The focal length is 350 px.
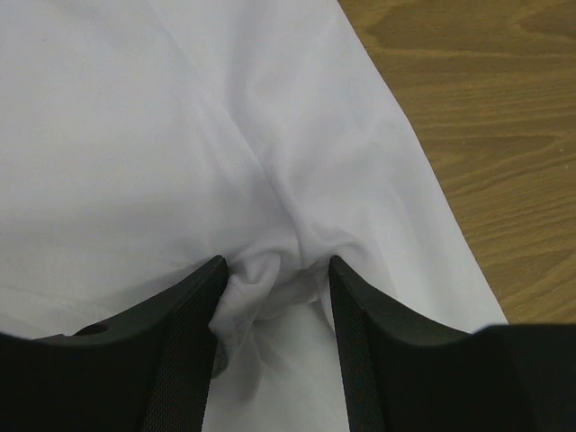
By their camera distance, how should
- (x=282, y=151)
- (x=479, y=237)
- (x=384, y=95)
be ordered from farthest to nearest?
(x=479, y=237) > (x=384, y=95) > (x=282, y=151)

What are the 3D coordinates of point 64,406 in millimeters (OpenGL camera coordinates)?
(-32, -26, -49)

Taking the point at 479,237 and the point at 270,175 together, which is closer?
the point at 270,175

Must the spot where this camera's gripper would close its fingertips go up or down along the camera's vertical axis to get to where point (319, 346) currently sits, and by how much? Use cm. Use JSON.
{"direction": "down", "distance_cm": 3.9}

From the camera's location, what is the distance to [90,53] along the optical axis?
137 millimetres

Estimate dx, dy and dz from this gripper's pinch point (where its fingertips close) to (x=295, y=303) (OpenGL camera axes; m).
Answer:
(0.009, -0.019, -0.009)

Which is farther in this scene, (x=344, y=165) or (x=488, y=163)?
(x=488, y=163)

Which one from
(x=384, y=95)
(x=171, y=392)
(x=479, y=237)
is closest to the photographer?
(x=171, y=392)

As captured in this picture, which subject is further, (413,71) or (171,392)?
(413,71)

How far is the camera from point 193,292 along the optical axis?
0.335 feet

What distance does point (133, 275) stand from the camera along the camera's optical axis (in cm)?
14.0

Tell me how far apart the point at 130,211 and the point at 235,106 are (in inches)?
2.38

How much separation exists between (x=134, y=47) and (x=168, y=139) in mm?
39

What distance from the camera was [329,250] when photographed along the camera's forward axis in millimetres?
155

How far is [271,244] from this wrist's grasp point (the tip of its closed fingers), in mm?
9

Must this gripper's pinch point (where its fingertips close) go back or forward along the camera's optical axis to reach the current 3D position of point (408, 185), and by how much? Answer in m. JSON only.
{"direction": "forward", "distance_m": 0.024}

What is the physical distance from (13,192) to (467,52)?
231mm

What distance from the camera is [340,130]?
162 mm

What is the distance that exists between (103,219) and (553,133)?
0.258 meters

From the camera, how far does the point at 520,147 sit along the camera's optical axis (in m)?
0.211

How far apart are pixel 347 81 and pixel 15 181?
14.4 cm

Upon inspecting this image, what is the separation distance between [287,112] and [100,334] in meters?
0.115

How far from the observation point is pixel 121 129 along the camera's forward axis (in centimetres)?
13.9

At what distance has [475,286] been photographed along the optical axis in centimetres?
18.5

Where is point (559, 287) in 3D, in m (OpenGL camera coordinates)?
(0.169, -0.042, -0.219)

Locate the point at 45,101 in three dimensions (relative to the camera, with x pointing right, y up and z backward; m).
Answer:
(-0.093, 0.045, -0.133)

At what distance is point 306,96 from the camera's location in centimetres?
15.8
